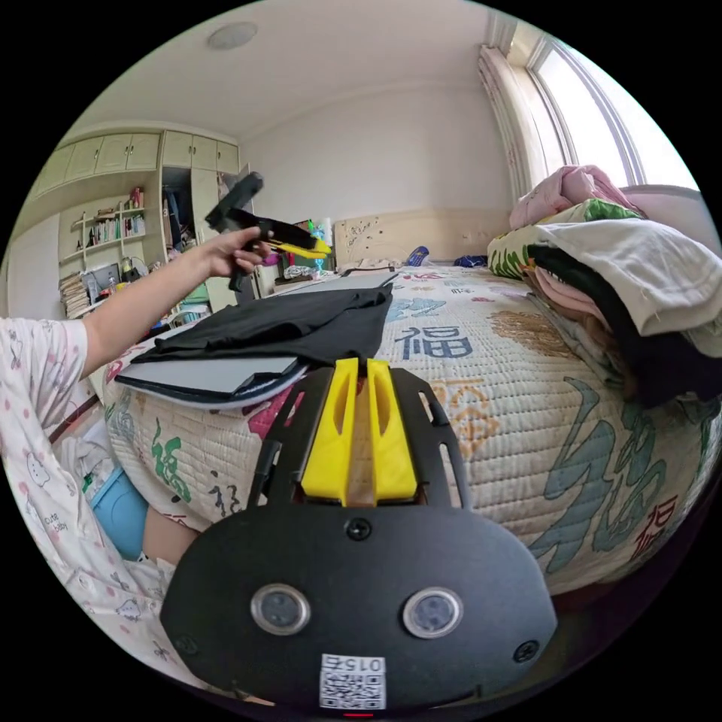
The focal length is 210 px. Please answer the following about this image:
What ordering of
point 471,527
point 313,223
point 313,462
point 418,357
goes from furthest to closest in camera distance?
point 313,223 > point 418,357 > point 313,462 > point 471,527

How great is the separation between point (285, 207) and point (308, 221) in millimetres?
640

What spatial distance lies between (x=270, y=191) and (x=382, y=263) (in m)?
2.42

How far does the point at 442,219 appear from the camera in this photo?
220.0 centimetres

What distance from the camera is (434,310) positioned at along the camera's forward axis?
0.40 metres

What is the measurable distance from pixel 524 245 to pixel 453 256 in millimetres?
1861

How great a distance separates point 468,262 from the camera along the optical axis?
1.96 metres

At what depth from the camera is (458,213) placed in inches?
83.03

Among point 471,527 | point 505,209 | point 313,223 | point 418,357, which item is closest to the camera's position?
point 471,527

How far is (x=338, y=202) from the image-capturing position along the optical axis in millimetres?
2481

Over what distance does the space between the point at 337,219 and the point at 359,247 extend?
1.810 ft

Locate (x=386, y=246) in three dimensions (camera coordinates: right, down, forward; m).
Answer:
(0.340, -1.560, 2.518)

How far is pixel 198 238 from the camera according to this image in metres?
2.21

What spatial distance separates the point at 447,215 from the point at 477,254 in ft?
2.07

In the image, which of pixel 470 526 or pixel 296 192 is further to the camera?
pixel 296 192

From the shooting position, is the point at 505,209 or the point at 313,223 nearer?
the point at 505,209

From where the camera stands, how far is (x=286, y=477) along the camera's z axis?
61mm

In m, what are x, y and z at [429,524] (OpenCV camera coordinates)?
(0.018, 0.041, 0.044)

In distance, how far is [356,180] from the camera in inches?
89.33

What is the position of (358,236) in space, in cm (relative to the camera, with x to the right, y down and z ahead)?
(-3.7, -175.1, 257.9)

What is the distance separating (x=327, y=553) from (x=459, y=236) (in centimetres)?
301.4

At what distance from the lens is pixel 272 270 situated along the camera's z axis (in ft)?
9.07
